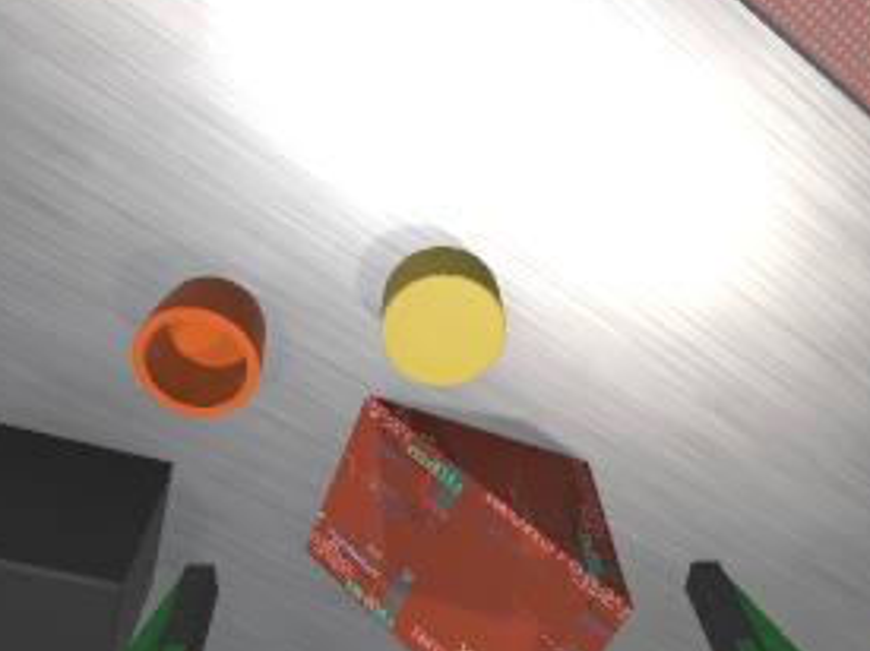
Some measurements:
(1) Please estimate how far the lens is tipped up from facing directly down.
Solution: 27°
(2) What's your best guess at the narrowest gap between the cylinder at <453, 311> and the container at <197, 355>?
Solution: 3.4 cm
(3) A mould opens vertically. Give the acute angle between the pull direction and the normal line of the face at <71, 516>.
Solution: 90°
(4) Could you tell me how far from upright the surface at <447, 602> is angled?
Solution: 50°
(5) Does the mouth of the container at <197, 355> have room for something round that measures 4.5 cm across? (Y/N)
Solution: N
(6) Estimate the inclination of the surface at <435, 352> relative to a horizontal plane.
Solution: 0°
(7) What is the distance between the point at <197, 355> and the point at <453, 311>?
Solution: 8.1 cm
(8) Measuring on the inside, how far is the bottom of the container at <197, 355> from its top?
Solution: 2.1 cm
